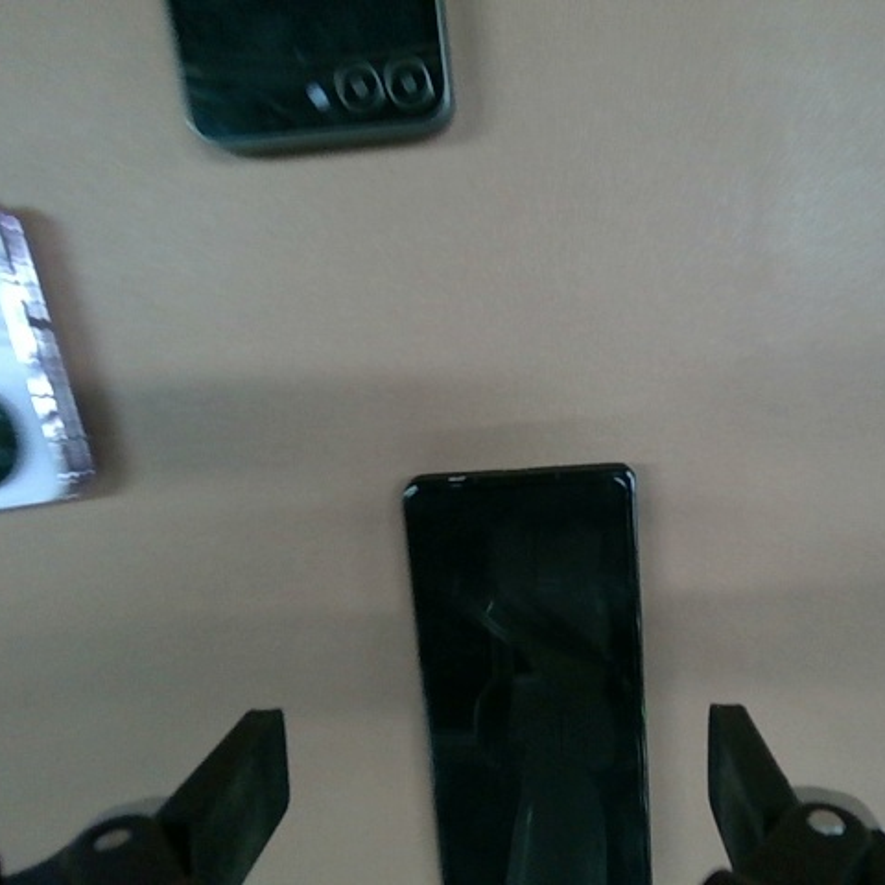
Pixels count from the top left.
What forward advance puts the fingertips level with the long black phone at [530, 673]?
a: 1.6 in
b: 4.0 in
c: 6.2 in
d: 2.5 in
d: 2.5 in
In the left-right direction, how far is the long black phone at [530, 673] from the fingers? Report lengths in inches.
0.2 in right
